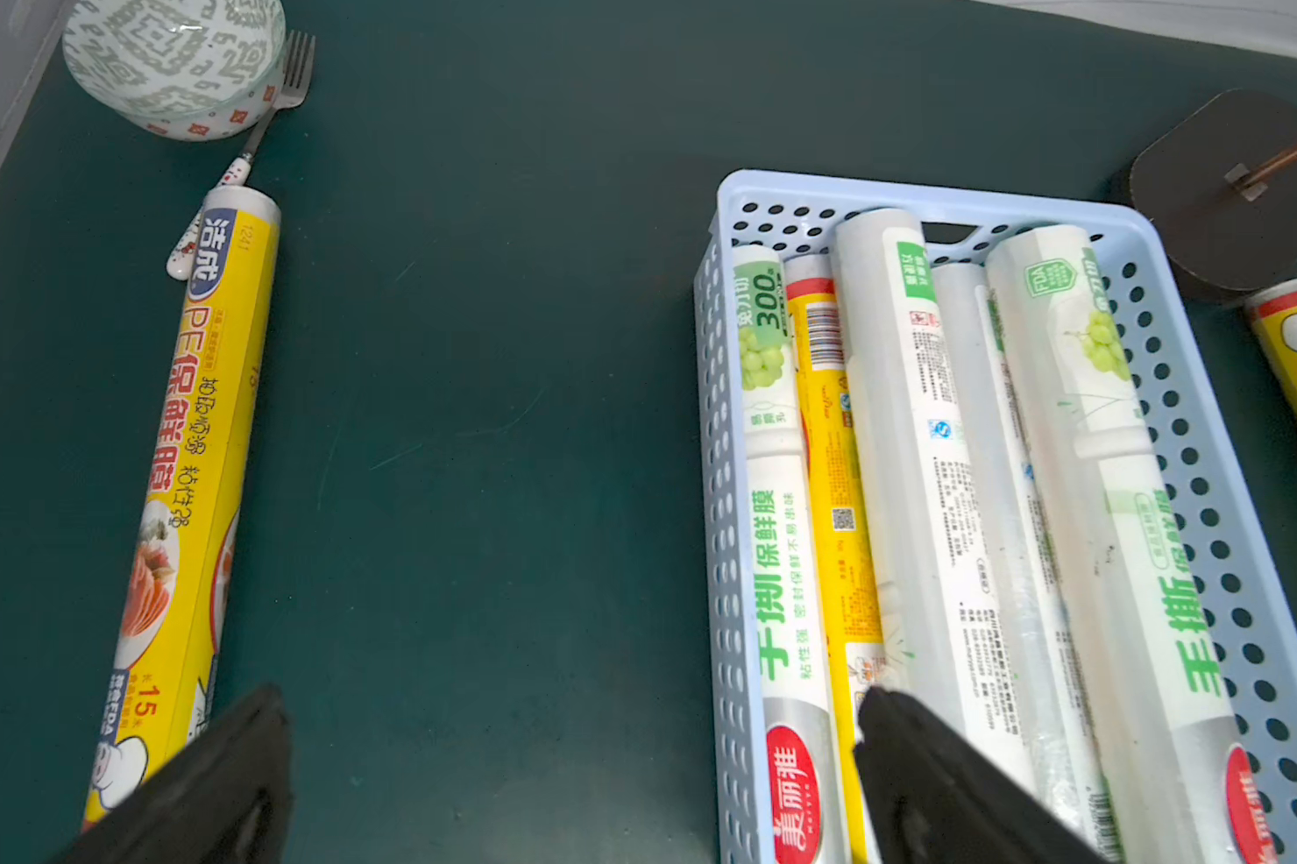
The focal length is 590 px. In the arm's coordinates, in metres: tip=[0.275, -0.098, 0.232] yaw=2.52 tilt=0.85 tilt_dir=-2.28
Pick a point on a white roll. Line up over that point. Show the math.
White roll: at (945, 647)
Spot straight below the gripper: (540, 665)
Offset right in the image: about 0.168 m
Offset up in the image: about 0.008 m
Image right, in the arm's axes = (cos(yaw), sin(yaw)) = (cos(2.52), sin(2.52)) = (-0.813, 0.582)
Image up, in the arm's axes = (-sin(yaw), cos(yaw)) = (-0.582, -0.813)
Move = offset right * image right + offset up * image up = 0.168 * (-0.813, 0.582) + 0.008 * (-0.582, -0.813) = (-0.141, 0.091) m
Goal = tip + move = (0.275, -0.098) + (-0.141, 0.091) = (0.134, -0.007) m
Distance to move = sqrt((-0.141)^2 + 0.091^2) = 0.168 m
Already lined up (within 0.02 m)? 0.168 >= 0.02, so no
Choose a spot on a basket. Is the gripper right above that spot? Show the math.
Basket: at (781, 213)
Spot straight below the gripper: (540, 665)
Offset right in the image: about 0.127 m
Offset up in the image: about 0.219 m
Image right, in the arm's axes = (cos(yaw), sin(yaw)) = (cos(2.52), sin(2.52)) = (-0.813, 0.582)
Image up, in the arm's axes = (-sin(yaw), cos(yaw)) = (-0.582, -0.813)
Move = offset right * image right + offset up * image up = 0.127 * (-0.813, 0.582) + 0.219 * (-0.582, -0.813) = (-0.231, -0.104) m
Goal = tip + move = (0.275, -0.098) + (-0.231, -0.104) = (0.044, -0.202) m
Distance to move = sqrt((-0.231)^2 + (-0.104)^2) = 0.253 m
Lined up (within 0.02 m)? 0.253 >= 0.02, so no
